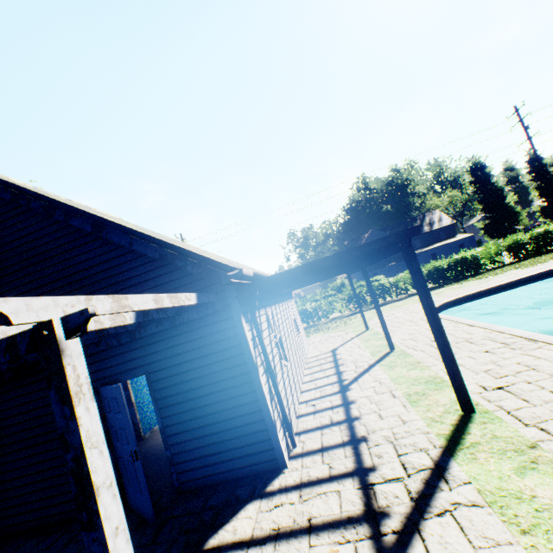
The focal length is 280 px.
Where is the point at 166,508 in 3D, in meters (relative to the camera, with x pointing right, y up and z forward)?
(-1.85, -3.89, 4.64)

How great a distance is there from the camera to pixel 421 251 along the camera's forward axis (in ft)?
170

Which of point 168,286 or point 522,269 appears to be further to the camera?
point 522,269

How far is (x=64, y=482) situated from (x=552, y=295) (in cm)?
2002

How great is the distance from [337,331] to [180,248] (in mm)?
13430

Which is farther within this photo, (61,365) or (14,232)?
(14,232)

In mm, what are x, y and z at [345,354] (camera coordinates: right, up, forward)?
(2634, -2998, 10602)

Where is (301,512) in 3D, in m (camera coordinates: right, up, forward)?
(0.32, -3.07, 3.59)

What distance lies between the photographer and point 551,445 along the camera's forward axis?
132 inches

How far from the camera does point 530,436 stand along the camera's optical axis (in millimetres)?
3602

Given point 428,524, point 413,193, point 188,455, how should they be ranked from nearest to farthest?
point 428,524
point 188,455
point 413,193

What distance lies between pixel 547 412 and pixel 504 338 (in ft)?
12.4

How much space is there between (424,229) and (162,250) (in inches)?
2446

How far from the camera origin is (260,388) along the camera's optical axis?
477cm

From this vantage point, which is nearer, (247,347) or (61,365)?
(61,365)

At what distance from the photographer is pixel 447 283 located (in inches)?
838

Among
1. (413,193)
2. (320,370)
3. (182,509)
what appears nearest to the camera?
(182,509)

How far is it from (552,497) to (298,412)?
15.4ft

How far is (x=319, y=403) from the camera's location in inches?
271

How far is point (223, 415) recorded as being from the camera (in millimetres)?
4863

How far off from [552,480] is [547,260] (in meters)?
19.5

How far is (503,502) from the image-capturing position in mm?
2859

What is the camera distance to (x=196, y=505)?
4.47 m
